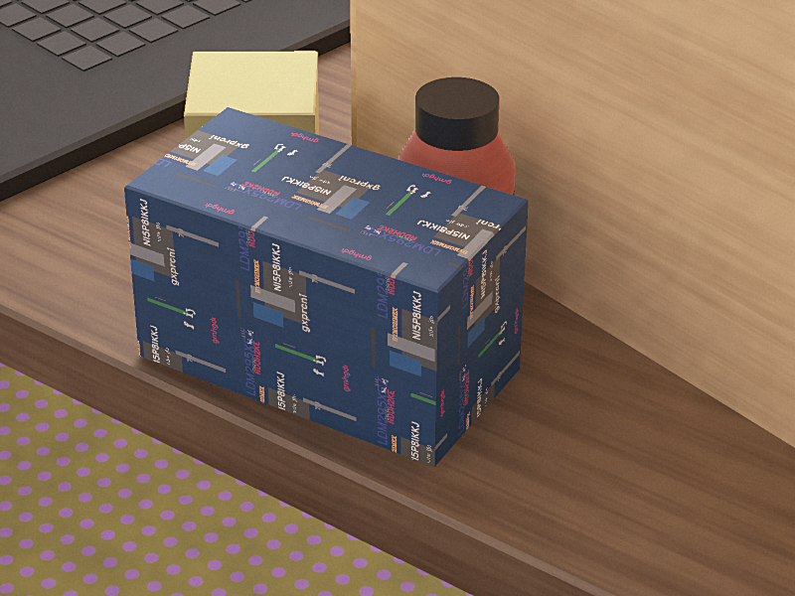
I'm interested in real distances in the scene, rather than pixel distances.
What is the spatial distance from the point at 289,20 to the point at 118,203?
6.01 inches

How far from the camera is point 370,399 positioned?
69.3cm

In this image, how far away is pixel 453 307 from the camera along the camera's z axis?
2.184ft

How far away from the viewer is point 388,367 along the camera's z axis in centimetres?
68.0

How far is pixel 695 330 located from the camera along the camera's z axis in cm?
72.0

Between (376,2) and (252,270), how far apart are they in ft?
0.495

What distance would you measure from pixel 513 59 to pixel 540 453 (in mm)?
147

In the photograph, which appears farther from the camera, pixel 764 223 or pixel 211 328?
pixel 211 328

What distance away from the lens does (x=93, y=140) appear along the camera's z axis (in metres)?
0.850

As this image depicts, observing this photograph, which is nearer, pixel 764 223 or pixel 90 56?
pixel 764 223

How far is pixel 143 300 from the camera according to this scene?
2.385ft

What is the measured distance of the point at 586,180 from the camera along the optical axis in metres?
0.733

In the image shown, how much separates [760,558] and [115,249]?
0.291 m

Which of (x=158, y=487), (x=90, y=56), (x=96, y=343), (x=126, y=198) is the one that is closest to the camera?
(x=126, y=198)

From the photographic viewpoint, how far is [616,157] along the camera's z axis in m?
0.716

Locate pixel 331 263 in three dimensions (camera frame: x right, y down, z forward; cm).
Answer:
(-2.2, -1.1, 66.9)

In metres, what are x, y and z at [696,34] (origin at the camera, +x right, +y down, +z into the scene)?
(0.098, -0.087, 0.662)
